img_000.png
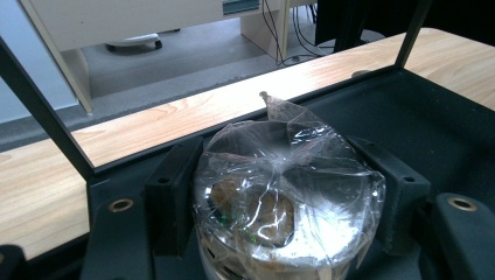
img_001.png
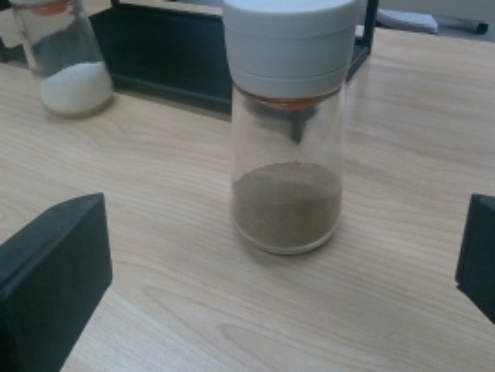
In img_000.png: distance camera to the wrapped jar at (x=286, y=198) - 3.0 inches
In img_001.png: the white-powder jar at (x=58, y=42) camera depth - 13.3 inches
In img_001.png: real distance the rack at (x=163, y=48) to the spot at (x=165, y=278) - 12.2 inches
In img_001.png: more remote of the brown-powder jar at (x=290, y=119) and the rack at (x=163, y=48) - the rack
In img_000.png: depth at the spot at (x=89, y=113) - 55.1 inches
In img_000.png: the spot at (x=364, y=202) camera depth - 3.0 inches
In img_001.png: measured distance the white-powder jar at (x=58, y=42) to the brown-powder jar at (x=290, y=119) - 9.9 inches
